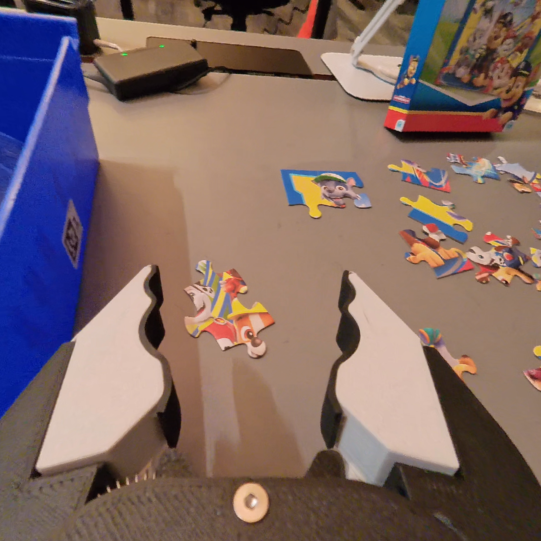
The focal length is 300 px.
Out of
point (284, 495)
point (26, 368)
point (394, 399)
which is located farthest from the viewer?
point (26, 368)

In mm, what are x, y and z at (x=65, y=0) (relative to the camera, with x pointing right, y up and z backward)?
(-266, 341, -406)

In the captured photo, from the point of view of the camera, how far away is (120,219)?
255 mm

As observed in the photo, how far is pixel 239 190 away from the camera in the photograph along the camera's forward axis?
0.304 metres

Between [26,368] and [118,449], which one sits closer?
[118,449]

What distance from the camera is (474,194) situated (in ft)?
1.200

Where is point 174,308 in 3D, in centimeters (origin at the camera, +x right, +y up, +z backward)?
(-7.0, -2.9, -20.9)

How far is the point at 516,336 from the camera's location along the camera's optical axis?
244 millimetres

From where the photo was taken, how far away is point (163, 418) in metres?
0.064

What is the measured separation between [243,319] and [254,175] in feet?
0.568

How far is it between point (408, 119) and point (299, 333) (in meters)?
0.331

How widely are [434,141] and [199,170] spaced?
32.3 centimetres

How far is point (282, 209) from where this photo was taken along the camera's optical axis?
29.7cm

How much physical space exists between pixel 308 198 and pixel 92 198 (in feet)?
0.655

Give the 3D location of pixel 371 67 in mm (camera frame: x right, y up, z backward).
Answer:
(164, 330, -542)

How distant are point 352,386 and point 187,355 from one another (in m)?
0.140

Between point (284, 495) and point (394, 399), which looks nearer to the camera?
point (284, 495)

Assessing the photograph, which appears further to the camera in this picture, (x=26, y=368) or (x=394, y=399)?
(x=26, y=368)

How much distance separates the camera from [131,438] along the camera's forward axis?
59 millimetres

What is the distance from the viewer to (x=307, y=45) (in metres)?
0.593

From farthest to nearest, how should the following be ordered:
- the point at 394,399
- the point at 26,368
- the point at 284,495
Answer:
the point at 26,368 > the point at 394,399 > the point at 284,495

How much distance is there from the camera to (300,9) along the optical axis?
328.9 cm

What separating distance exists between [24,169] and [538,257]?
0.412 metres
